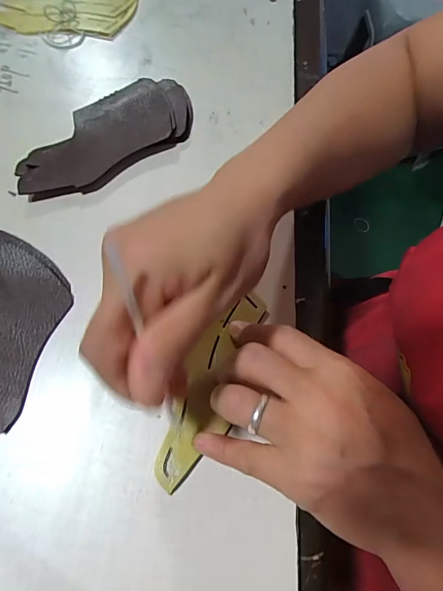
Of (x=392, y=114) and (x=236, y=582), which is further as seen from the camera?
(x=392, y=114)

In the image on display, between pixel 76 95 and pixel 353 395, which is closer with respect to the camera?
pixel 353 395

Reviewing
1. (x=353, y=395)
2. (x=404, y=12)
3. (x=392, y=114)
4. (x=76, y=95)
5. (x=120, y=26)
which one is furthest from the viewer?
(x=404, y=12)

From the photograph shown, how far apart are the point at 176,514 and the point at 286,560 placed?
0.214 ft

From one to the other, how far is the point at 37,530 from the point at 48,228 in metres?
0.203

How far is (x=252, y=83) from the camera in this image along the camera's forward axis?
362 millimetres

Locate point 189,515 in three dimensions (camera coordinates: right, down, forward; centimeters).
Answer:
(-1.8, 12.6, 21.0)

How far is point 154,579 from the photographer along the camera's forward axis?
19.9 cm

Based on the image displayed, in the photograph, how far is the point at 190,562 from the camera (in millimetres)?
202

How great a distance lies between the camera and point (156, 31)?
0.395m

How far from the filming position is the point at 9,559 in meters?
0.198

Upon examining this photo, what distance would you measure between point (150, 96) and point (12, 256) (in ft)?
0.620

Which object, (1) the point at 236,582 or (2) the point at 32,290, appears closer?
(1) the point at 236,582

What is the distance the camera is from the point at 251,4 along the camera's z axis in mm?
418

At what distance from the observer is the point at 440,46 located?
0.249m

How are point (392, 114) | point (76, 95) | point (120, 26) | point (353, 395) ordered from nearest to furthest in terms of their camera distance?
1. point (353, 395)
2. point (392, 114)
3. point (76, 95)
4. point (120, 26)

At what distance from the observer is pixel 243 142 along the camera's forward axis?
1.099 ft

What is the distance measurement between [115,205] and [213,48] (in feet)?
0.724

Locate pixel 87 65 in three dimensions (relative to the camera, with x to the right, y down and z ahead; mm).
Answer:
(-134, -230, 366)

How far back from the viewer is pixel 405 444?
176mm

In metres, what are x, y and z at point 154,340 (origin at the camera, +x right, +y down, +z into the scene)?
(-0.027, 0.018, 0.149)

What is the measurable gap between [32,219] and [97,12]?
0.905 feet

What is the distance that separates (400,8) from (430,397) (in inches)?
48.88
